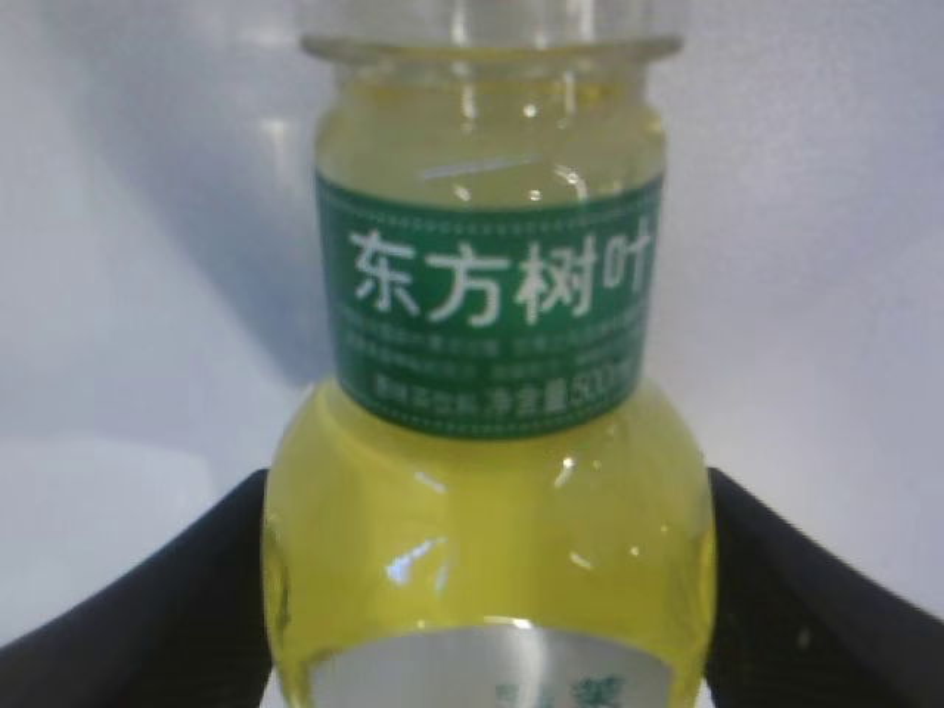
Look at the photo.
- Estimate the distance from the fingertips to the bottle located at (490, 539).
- 0.040 metres from the fingertips.
